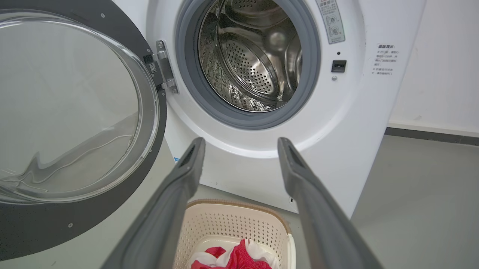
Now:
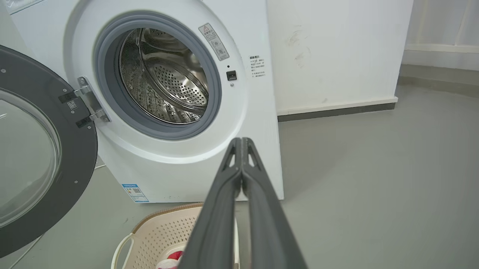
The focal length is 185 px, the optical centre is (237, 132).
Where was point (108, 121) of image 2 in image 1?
[176, 92]
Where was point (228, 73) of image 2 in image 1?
[335, 62]
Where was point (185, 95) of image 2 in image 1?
[251, 79]
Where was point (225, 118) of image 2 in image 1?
[308, 118]
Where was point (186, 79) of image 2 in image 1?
[258, 61]
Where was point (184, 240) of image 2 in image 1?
[223, 234]
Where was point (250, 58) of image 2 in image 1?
[378, 47]
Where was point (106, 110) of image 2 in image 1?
[177, 81]
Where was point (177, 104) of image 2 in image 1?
[241, 87]
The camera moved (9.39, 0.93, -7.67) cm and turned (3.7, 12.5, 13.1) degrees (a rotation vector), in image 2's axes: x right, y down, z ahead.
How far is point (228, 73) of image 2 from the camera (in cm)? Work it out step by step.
Same point in image 1: (335, 62)
Lens distortion: small
Without the rotation = (335, 62) rotated by (-3.7, -12.5, -13.1) degrees = (272, 66)
Shift in x = 272 - 228 = 44 px
Pixels from centre = 272 - 237 = 35 px
Depth = (focal length · move right - pixels from centre · move ahead) / shift = (185 · 9.39 - 35 · (-7.67)) / 44 = (1737.15 - (-268.45)) / 44 = 2005.6 / 44 = 45.6 cm
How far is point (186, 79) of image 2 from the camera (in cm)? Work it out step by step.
Same point in image 1: (258, 61)
Lens distortion: small
Without the rotation = (258, 61) rotated by (-3.7, -12.5, -13.1) degrees = (203, 76)
Shift in x = 203 - 186 = 17 px
Pixels from centre = 203 - 237 = -34 px
Depth = (focal length · move right - pixels from centre · move ahead) / shift = (185 · 9.39 - (-34) · (-7.67)) / 17 = (1737.15 - 260.78) / 17 = 1476.37 / 17 = 86.8 cm
